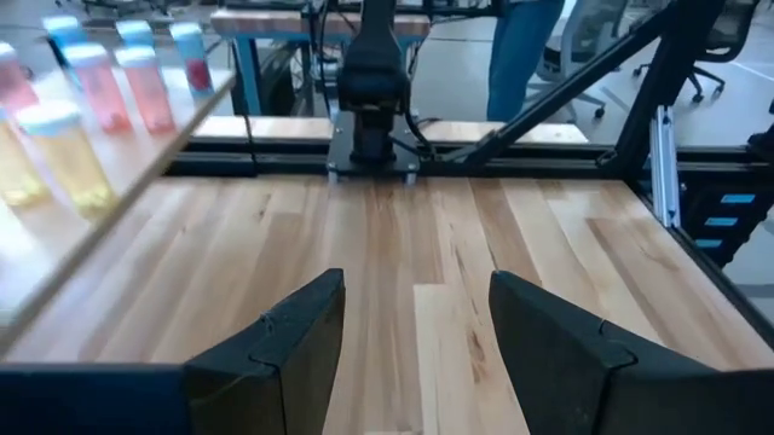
Which image direction, right or left, takes a centred tool toward the pink bottle near column 136, row 58?
Left.
To move the white cap near column 44, row 119 away from the middle of the image, do I slide it right or left?
Left.
From the point of view of a person staring straight into this camera, is the pink bottle near column 136, row 58 toward their right or left?
Right.
When painting this scene from back to front, would the pink bottle near column 136, row 58 be painted after the white cap near column 44, row 119?
No.
To centre the white cap near column 44, row 119 in the next shot, should the wrist yaw left or right?
Left.
